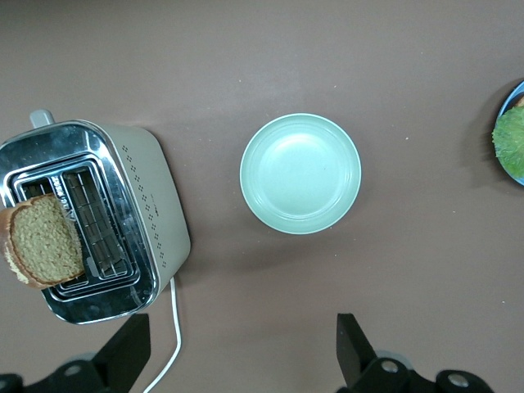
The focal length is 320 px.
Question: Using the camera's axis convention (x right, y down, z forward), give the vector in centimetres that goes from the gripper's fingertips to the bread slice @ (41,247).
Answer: [-24.7, -0.7, 19.8]

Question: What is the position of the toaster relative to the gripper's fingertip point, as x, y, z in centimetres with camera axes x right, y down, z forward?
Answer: [-17.3, -9.5, 20.3]

